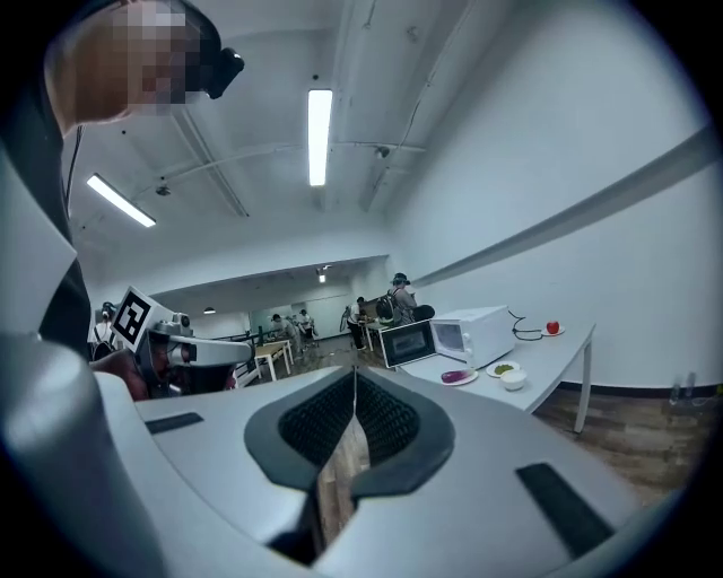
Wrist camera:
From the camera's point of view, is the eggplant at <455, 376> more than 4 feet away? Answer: no
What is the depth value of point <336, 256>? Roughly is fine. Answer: 11 feet
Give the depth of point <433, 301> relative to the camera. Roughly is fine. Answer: 9 feet
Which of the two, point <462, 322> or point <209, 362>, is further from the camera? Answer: point <462, 322>
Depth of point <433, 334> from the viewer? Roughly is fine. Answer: 4 feet
